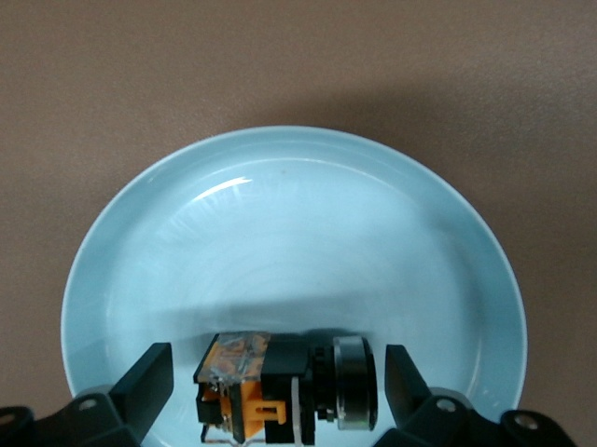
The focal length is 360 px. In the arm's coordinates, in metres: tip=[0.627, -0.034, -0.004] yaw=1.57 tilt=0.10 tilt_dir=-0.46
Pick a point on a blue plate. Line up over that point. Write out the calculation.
Blue plate: at (264, 228)
Going straight down, the gripper lands at: (278, 363)
Gap right in the image ≈ -0.003 m
Gap up in the image ≈ 0.063 m
Image right, in the arm's axes = (cos(yaw), sin(yaw)) = (cos(1.57), sin(1.57)) = (0.001, 1.000)
Image up, in the arm's axes = (-sin(yaw), cos(yaw)) = (-1.000, 0.001)
Move = gap right · image right + gap up · image up = -0.003 · (0.001, 1.000) + 0.063 · (-1.000, 0.001) = (-0.063, -0.003) m
New position = tip + move = (0.627, -0.034) + (-0.063, -0.003) = (0.564, -0.037) m
Length of the move = √((-0.063)² + (-0.003)²) = 0.063 m
Already lined up (within 0.02 m)? 0.063 ≥ 0.02, so no
